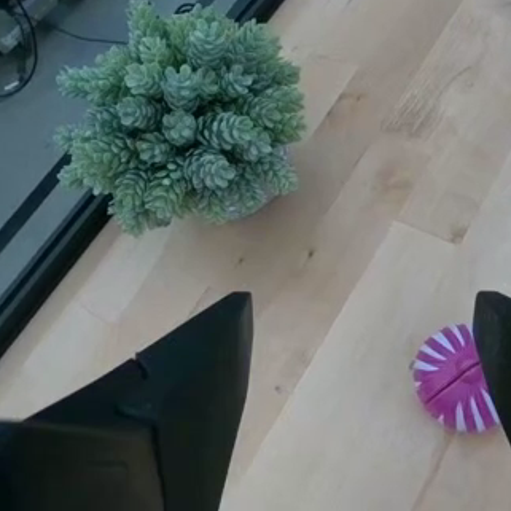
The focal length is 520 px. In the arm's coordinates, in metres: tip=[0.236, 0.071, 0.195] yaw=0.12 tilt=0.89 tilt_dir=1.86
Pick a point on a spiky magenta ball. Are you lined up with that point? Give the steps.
Spiky magenta ball: pixel (456, 379)
Spot straight below the gripper: (415, 444)
Gap right in the image ≈ 0.024 m
Gap up in the image ≈ 0.025 m
Image right, in the arm's axes = (cos(yaw), sin(yaw)) = (cos(0.12), sin(0.12)) = (0.993, 0.120)
Image up, in the arm's axes = (-sin(yaw), cos(yaw)) = (-0.120, 0.993)
Move = gap right · image right + gap up · image up = 0.024 · (0.993, 0.120) + 0.025 · (-0.120, 0.993) = (0.021, 0.028) m
Goal = tip + move = (0.236, 0.071) + (0.021, 0.028) = (0.257, 0.099) m
Length of the move = √(0.021² + 0.028²) = 0.035 m
Lined up (within 0.02 m)? 0.035 ≥ 0.02, so no
